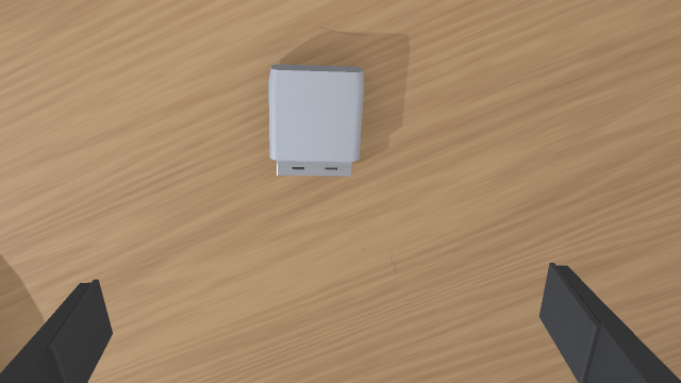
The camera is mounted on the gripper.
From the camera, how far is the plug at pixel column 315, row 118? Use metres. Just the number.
0.209
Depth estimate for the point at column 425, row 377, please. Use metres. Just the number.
0.294
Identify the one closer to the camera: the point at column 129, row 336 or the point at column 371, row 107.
point at column 371, row 107
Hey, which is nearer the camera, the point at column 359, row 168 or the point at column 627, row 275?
point at column 359, row 168
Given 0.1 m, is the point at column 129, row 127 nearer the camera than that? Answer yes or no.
no
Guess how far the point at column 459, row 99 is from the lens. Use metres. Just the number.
0.222
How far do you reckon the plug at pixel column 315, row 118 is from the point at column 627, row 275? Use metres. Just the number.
0.189
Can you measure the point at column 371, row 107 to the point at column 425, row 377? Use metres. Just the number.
0.164
